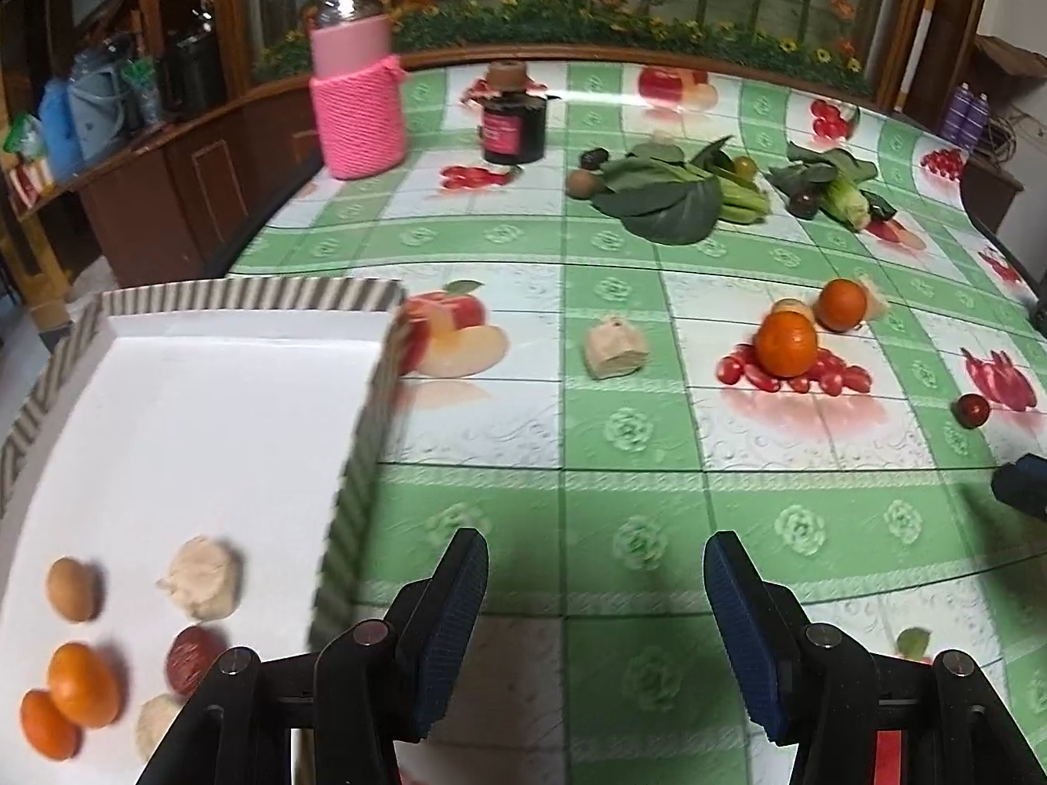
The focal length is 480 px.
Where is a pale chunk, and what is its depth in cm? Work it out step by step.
Pixel: (616, 347)
Edge pixels: (584, 351), (645, 341)
Span in the image = sqrt((645 - 584)^2 + (351 - 341)^2) = 62 px
Physical span: about 2.7 cm
Depth = focal length * physical span / span in the image = 480 * 2.7 / 62 = 20.9 cm
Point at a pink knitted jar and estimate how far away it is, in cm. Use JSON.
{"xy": [358, 96], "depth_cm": 28.4}
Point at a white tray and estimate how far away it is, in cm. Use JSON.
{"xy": [209, 417], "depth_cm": 17.7}
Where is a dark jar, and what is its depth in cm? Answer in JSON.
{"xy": [514, 119], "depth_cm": 33.4}
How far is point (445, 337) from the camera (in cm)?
23.1
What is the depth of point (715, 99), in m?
0.44
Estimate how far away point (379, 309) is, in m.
0.21
